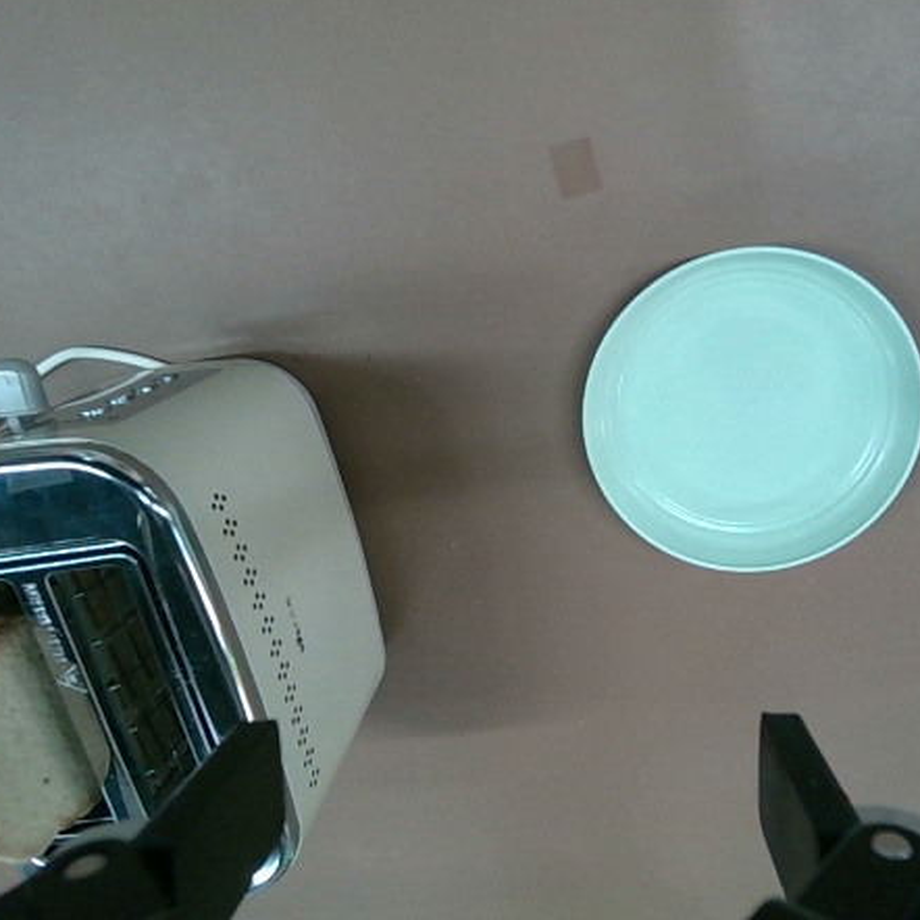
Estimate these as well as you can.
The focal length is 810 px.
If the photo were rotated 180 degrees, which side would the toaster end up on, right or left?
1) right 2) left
1
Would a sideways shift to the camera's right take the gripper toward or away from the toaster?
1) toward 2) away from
2
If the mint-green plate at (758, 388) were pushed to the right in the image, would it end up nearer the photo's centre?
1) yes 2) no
2
